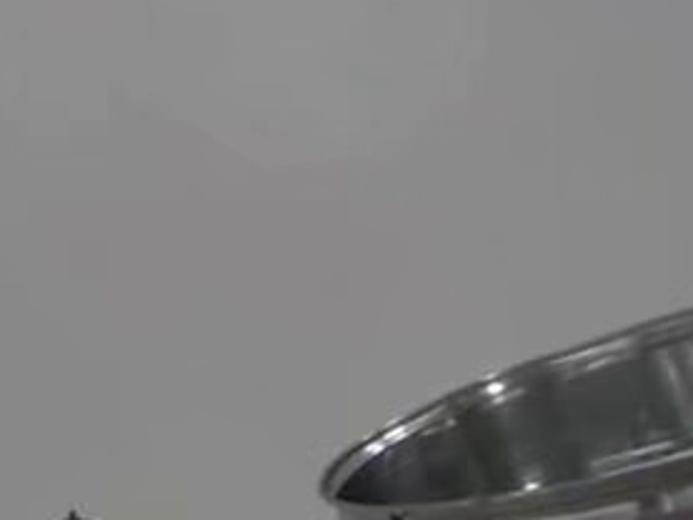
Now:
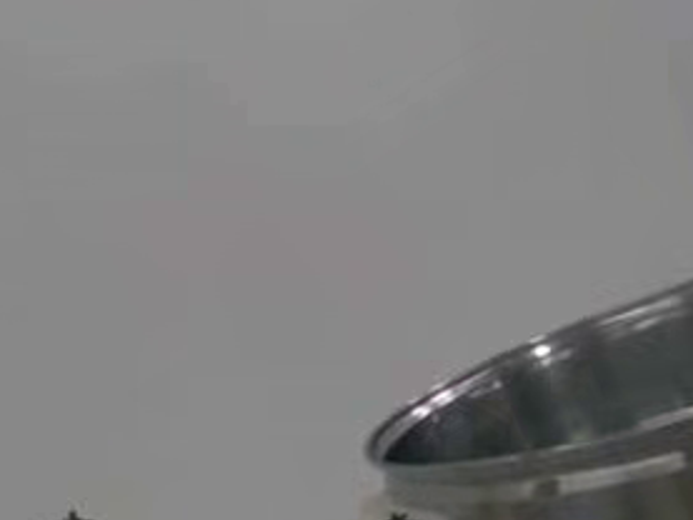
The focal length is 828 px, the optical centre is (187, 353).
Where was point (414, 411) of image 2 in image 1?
[367, 447]
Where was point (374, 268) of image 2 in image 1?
[330, 300]
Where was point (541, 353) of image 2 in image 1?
[494, 391]
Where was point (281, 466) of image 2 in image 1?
[232, 496]
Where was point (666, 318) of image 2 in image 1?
[617, 360]
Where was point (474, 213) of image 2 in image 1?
[430, 249]
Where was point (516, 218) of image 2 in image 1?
[472, 255]
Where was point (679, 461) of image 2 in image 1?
[632, 510]
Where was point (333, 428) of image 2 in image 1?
[286, 460]
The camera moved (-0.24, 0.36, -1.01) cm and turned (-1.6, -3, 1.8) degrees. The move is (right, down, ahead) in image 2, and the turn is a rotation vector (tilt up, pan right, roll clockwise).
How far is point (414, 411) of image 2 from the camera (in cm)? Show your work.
Same point in image 1: (367, 447)
Lens distortion: small
Corrected for the turn = (367, 447) rotated by (1.6, 3, -1.8) degrees = (415, 418)
Shift in y = 418 − 411 = 7 px, too small to triangulate
Estimated depth ≈ 46.8 cm
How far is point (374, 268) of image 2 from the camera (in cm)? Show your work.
Same point in image 1: (330, 300)
Lens distortion: small
Corrected for the turn = (330, 300) rotated by (1.6, 3, -1.8) degrees = (373, 271)
Shift in y = 271 − 268 = 3 px, too small to triangulate
Estimated depth ≈ 75.6 cm
